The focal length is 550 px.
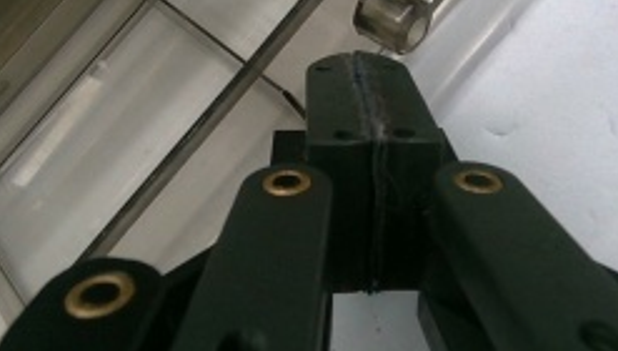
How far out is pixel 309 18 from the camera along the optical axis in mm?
124

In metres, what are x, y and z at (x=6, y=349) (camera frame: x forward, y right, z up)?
(0.056, -0.030, -0.017)

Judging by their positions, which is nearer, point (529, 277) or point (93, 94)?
point (529, 277)

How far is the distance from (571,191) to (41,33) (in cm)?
13.9

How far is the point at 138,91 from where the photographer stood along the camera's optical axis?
13.6 centimetres

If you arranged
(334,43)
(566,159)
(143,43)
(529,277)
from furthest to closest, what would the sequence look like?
1. (143,43)
2. (334,43)
3. (566,159)
4. (529,277)

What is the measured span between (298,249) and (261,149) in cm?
5.7

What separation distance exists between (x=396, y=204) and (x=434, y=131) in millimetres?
12

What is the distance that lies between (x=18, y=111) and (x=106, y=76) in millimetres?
29

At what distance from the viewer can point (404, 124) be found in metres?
0.082

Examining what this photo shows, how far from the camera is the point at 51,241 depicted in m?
0.131

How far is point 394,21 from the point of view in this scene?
9.5 cm

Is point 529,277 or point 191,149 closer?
point 529,277

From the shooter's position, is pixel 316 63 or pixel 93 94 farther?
pixel 93 94

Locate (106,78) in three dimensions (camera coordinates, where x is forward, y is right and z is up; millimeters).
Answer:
(142, -53, 25)

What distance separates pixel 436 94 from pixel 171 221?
63 mm

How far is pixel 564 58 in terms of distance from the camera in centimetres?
9.9

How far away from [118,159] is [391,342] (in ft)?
0.252

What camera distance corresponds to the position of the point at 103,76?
0.142 meters

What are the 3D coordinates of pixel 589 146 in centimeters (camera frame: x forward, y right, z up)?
(9.3, 4.9, 0.5)

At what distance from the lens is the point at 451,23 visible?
110mm

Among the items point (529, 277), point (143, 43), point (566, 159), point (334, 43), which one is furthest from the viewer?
point (143, 43)

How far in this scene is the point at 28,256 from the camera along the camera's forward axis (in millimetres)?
132
